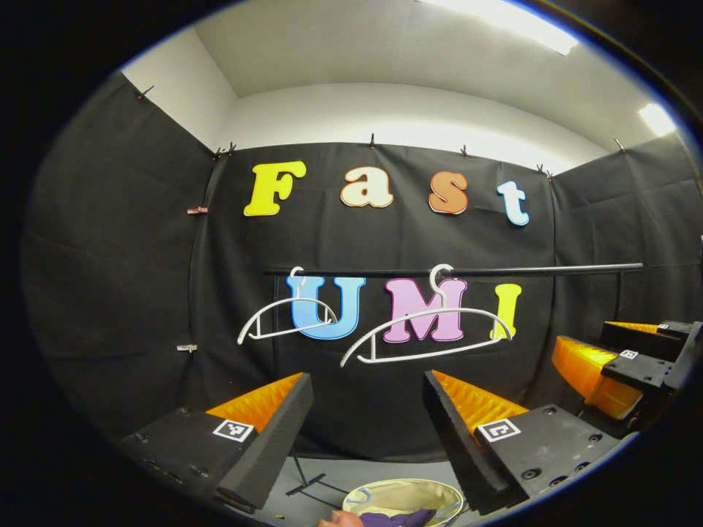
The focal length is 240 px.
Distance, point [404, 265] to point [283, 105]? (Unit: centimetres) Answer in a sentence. Measured in 3D, the distance from point [404, 265] to point [283, 105] is 152.6 centimeters.
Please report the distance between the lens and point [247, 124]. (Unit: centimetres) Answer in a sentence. Point [247, 124] has a depth from the camera of 117.6 centimeters.
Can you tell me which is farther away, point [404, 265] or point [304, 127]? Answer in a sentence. When point [404, 265] and point [304, 127] are compared by camera distance, the farther is point [304, 127].
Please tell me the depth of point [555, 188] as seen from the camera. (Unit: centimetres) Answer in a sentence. Along the camera's viewing axis, point [555, 188] is 97.2 centimeters out.
